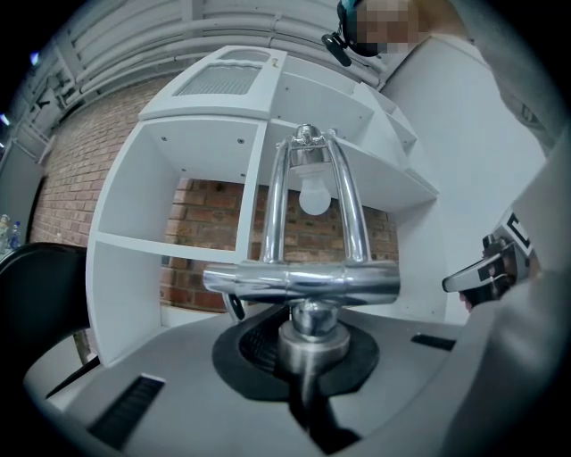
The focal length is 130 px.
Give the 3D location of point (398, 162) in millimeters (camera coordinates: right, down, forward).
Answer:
(343, -207, 319)

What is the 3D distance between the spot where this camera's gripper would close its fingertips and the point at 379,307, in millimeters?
586

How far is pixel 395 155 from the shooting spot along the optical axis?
0.326 m

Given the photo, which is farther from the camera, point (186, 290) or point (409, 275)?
point (409, 275)

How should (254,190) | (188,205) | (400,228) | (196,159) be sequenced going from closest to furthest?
(254,190) → (196,159) → (188,205) → (400,228)

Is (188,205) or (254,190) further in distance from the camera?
(188,205)

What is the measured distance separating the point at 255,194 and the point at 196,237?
354mm

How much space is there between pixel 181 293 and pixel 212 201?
1.121 feet

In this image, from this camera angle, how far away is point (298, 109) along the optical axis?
1.390 feet

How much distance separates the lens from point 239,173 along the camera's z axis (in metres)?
0.356

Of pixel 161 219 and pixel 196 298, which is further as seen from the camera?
pixel 196 298

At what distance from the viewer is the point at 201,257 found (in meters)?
0.146

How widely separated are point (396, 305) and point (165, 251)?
2.629 ft

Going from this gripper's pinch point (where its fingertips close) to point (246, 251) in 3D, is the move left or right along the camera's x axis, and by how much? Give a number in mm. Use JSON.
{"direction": "left", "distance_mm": 57}

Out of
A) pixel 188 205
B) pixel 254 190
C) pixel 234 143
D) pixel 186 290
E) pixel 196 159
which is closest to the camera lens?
pixel 254 190

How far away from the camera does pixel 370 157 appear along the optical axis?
0.278 meters

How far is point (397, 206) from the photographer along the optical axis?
514mm

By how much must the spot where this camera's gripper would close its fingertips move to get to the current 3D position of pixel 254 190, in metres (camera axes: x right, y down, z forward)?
(-0.052, -0.108, 0.068)

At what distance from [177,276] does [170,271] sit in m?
0.032

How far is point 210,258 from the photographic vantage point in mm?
149

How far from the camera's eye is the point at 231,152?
27.4 centimetres

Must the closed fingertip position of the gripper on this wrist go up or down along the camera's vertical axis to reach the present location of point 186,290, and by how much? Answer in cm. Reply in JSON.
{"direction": "down", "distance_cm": 15.1}

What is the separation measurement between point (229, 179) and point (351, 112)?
1.762ft

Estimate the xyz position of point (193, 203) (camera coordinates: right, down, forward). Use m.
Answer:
(-0.341, -0.099, 0.430)

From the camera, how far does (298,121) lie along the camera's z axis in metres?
0.481

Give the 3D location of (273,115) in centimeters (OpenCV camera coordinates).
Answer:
(-5.5, -47.2, 45.5)

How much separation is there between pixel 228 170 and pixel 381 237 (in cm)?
74.1
